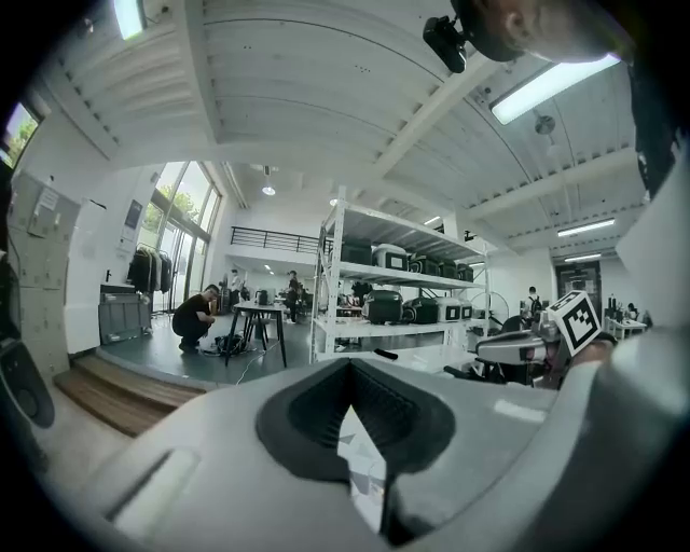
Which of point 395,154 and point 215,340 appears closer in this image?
point 395,154

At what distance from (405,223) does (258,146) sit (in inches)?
68.06

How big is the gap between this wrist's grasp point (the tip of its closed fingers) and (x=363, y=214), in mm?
1123

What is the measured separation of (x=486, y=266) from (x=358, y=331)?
1.845m

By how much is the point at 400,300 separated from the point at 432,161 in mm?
1728

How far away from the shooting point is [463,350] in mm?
1623

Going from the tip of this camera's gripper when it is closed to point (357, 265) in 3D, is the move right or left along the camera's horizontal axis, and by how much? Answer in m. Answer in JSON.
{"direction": "right", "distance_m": 0.062}

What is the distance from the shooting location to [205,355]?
1.592m

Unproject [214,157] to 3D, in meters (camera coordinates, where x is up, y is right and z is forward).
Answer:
(1.358, -1.496, 1.279)

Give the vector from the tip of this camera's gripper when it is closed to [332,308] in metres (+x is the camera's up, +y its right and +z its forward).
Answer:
(-0.133, -0.090, 0.846)

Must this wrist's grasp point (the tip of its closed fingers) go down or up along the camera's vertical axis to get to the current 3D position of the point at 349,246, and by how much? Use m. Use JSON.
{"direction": "up", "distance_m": 0.281}

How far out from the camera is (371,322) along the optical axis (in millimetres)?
1236

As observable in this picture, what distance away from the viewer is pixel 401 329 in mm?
1141

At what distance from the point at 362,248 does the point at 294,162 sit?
1.279 meters

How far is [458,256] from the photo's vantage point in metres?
1.810

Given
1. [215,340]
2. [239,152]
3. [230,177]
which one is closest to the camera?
[239,152]

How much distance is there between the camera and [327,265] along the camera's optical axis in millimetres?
1206

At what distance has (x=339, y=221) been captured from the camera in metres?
1.028

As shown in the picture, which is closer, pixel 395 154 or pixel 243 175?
pixel 395 154

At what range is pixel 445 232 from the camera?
2337 millimetres

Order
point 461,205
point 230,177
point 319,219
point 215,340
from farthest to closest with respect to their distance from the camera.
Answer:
point 319,219, point 230,177, point 461,205, point 215,340

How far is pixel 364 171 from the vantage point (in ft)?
5.718

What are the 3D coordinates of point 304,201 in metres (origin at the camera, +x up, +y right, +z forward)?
(3.300, -1.796, 6.490)

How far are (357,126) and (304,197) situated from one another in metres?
5.901

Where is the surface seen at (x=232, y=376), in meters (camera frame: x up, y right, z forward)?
(-1.024, -1.175, 1.320)

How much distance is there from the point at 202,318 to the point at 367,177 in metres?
2.782
